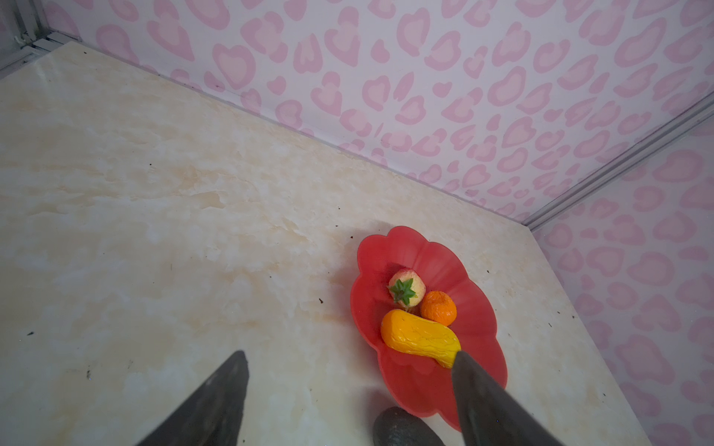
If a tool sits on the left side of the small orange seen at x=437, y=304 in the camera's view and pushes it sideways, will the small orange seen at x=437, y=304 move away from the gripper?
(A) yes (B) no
(A) yes
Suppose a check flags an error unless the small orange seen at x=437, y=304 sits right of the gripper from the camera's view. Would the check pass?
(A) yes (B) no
(A) yes
